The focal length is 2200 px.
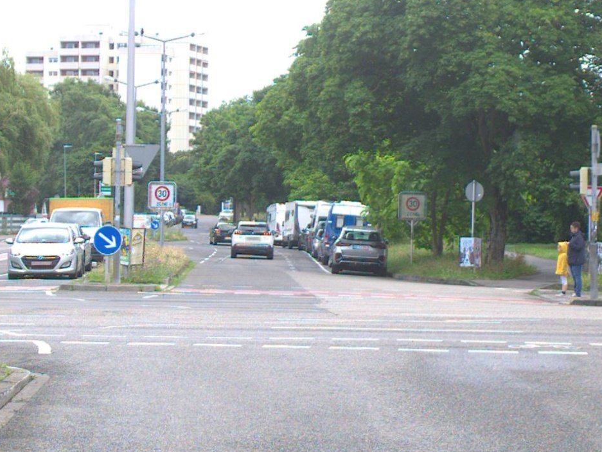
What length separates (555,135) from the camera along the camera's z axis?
214 ft

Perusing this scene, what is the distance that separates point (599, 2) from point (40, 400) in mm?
50467

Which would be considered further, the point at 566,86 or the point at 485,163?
the point at 485,163

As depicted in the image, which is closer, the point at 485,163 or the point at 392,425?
the point at 392,425

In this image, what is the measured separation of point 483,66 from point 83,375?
1853 inches

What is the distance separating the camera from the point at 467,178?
226 feet

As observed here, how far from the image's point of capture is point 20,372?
18746 mm

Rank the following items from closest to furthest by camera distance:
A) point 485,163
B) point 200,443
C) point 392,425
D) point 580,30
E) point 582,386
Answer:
point 200,443
point 392,425
point 582,386
point 580,30
point 485,163

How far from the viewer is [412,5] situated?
67534 millimetres

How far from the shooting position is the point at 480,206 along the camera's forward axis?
7798cm

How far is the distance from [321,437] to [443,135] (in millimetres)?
53348

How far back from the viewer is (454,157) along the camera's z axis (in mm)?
67656

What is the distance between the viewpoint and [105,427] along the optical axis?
15.3 meters

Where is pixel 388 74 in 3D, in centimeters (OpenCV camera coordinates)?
(277, -478, 6998)

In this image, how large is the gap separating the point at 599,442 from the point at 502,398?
2.53 m

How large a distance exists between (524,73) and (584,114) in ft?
8.36

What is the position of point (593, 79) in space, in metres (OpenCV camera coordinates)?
(8.50, -4.22, 64.44)

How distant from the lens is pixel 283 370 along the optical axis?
19703mm

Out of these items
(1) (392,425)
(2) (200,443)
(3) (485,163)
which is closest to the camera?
(2) (200,443)

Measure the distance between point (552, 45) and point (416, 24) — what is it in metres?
4.22

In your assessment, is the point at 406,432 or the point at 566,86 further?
the point at 566,86

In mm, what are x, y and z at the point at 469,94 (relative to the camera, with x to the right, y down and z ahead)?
(4959, -3862, 65346)

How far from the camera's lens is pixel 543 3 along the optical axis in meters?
65.6
